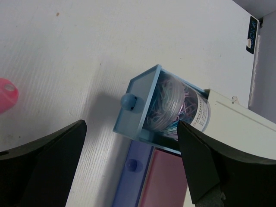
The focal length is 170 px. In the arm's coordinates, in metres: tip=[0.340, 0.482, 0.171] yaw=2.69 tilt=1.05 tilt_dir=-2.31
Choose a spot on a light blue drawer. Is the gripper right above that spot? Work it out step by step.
Light blue drawer: pixel (142, 107)
Going straight down, the gripper lands at: (95, 123)
Offset right in the picture ≈ 0.014 m
Offset up in the picture ≈ 0.015 m
Picture right, in the arm's axes = (cos(yaw), sin(yaw)) = (cos(2.69), sin(2.69)) = (-0.900, 0.436)
Picture up, in the arm's axes = (-sin(yaw), cos(yaw)) = (-0.436, -0.900)
Move = offset right × picture right + offset up × picture up = 0.014 × (-0.900, 0.436) + 0.015 × (-0.436, -0.900) = (-0.019, -0.007) m
New position = tip + move = (0.340, 0.482) + (-0.019, -0.007) = (0.321, 0.475) m
Length of the move = √((-0.019)² + (-0.007)²) = 0.02025 m
Lined up (within 0.02 m)? 0.02025 ≥ 0.02, so no
